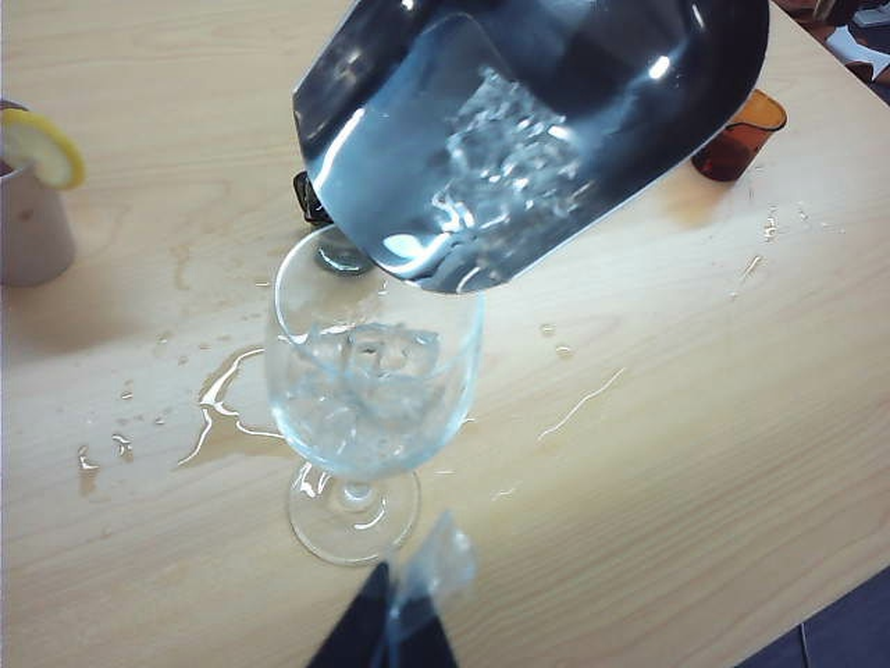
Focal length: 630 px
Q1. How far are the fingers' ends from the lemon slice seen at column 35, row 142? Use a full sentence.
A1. Distance from the claw tips to the lemon slice seen at column 35, row 142 is estimated at 33.9 centimeters.

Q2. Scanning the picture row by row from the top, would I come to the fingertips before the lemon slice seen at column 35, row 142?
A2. No.

